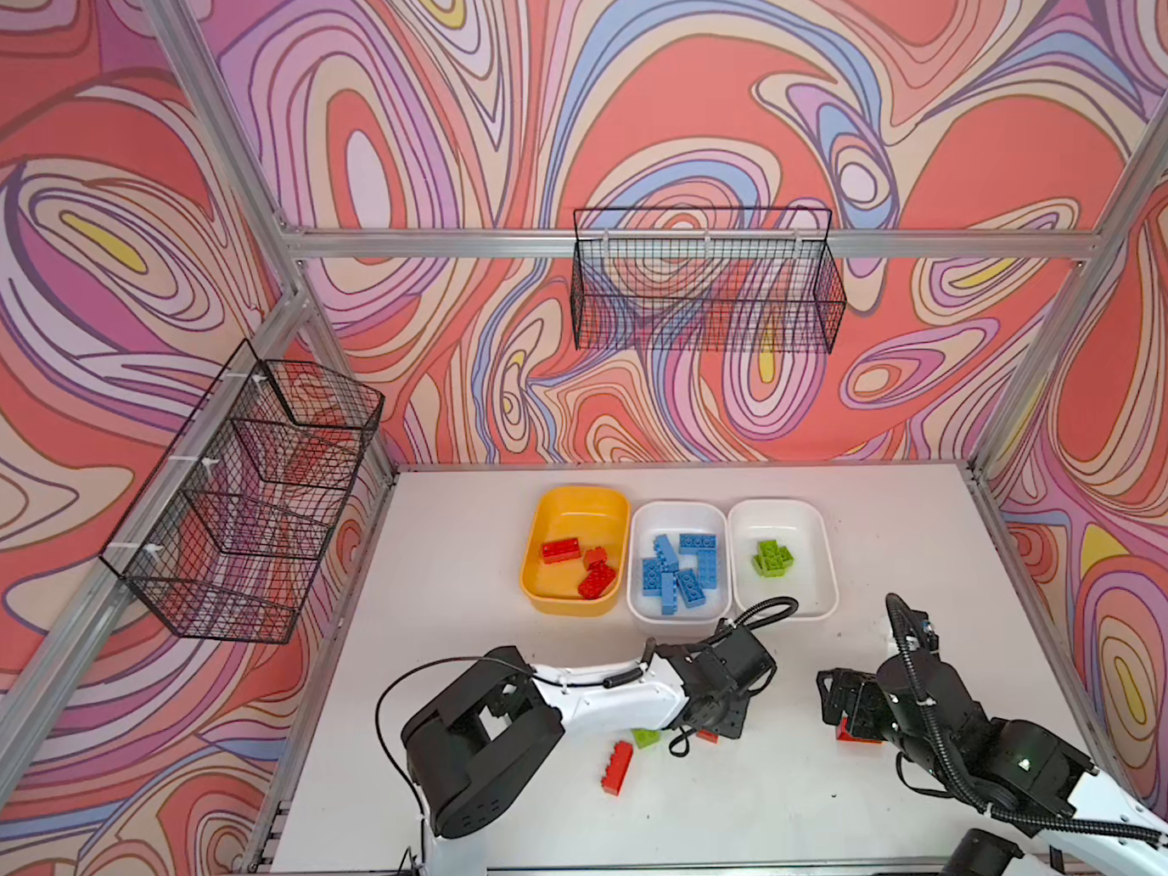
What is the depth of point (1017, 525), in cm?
118.6
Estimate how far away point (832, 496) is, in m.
1.211
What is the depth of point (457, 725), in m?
0.498
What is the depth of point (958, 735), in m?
0.557
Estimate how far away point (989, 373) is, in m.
1.138
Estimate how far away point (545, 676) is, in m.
0.517
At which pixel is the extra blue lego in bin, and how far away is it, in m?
(690, 588), 1.032 m
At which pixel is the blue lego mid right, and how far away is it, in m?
(688, 543), 1.089 m
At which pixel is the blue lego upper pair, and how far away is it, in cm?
(666, 560), 106.5 cm
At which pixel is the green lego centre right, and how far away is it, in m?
(776, 568), 1.042 m
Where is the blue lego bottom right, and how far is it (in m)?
(687, 586), 1.032 m
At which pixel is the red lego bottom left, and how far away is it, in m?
(618, 763), 0.843 m
